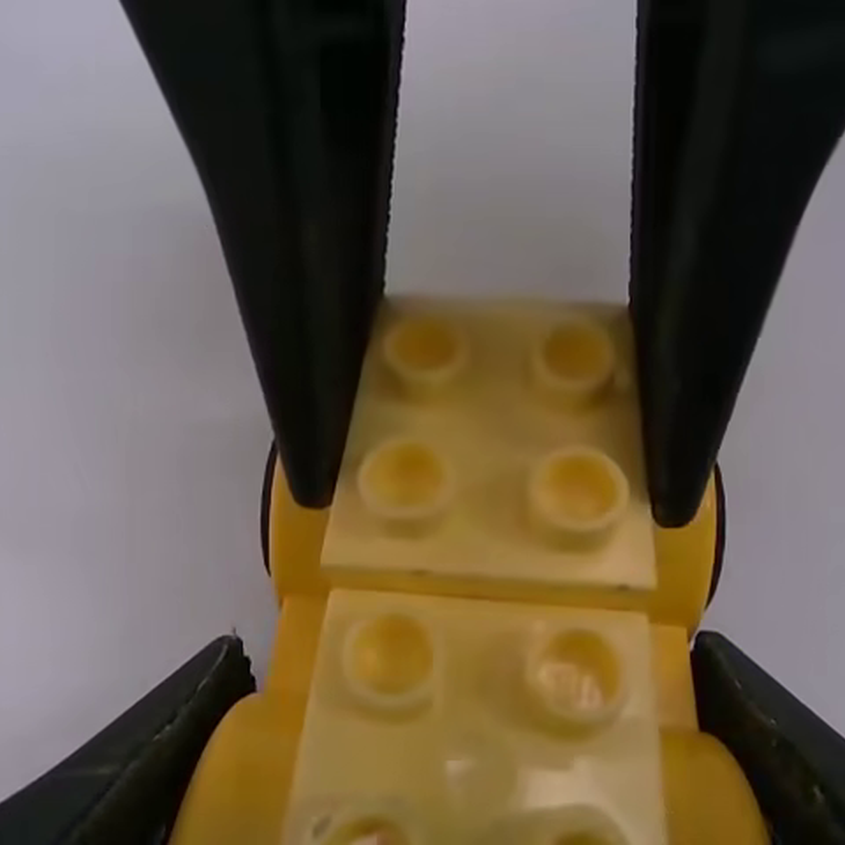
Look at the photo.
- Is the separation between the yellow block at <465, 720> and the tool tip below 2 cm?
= nope
